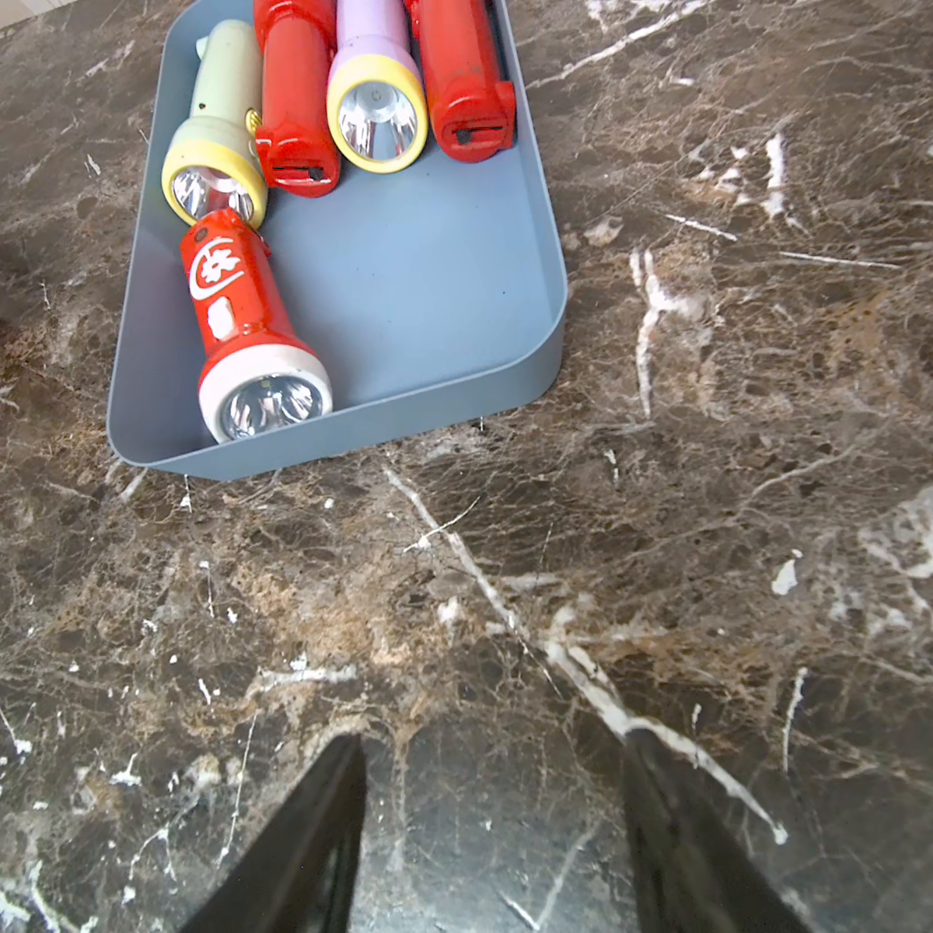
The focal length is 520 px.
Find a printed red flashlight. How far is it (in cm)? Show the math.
Location: (470, 99)
Edge pixels: (425, 84), (499, 68)
Size in pixels = sqrt((499 - 425)**2 + (84 - 68)**2) = 76 px
Real size ~ 3.3 cm
Depth = focal length * real size / size in pixels = 520 * 3.3 / 76 = 22.6 cm
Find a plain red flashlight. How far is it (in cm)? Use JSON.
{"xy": [309, 147], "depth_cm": 24.7}
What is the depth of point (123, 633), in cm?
22.5
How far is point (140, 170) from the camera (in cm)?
33.2
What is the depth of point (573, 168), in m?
0.242
